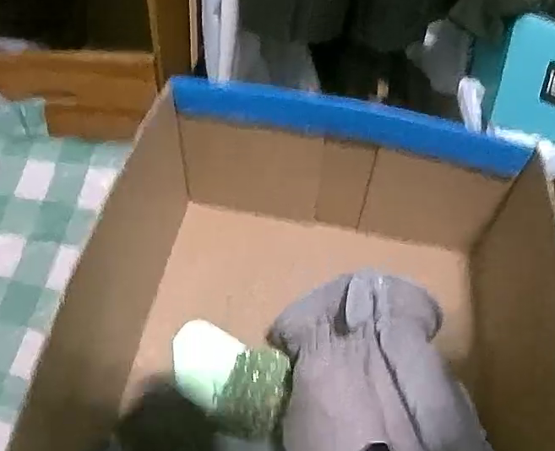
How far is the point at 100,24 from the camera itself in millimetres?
943

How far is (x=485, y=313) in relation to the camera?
12.52 inches

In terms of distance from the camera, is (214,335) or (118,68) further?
(118,68)

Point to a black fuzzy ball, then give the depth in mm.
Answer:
[167, 433], 274 mm

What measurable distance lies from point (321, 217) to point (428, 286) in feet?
0.29

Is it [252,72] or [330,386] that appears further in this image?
[252,72]

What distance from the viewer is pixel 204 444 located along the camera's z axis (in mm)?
262

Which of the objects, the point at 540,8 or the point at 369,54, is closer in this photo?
the point at 540,8

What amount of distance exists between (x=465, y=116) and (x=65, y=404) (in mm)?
511

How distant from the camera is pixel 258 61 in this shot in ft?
2.44

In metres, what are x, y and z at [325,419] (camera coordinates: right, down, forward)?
(0.023, 0.088, 0.225)

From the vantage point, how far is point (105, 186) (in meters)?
0.40

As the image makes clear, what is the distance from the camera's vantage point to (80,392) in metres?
0.23

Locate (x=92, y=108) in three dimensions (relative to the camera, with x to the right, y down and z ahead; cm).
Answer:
(-31.0, -20.9, 83.5)

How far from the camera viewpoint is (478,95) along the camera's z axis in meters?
0.55

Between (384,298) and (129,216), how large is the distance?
0.14m

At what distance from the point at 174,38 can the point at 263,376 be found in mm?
614

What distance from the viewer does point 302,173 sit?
0.34 m
